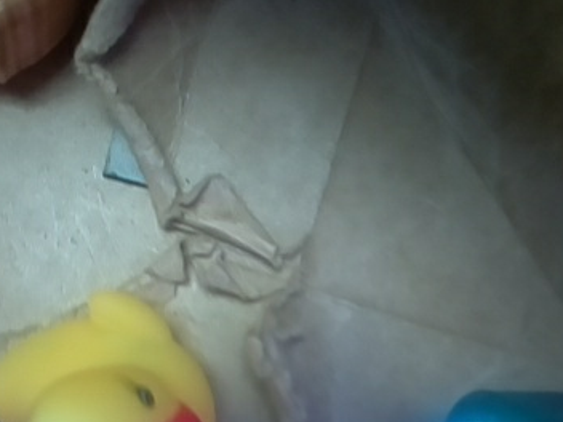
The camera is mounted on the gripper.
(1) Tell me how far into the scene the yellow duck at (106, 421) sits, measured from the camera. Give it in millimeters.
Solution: about 59 mm
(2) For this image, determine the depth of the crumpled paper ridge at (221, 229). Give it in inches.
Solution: about 3.5 in
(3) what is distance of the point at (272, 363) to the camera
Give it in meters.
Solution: about 0.087 m
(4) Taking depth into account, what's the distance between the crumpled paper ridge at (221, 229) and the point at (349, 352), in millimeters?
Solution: about 30 mm
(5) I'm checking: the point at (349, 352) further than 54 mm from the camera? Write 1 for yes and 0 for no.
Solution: 1
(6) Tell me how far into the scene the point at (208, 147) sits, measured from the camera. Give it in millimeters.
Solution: about 93 mm
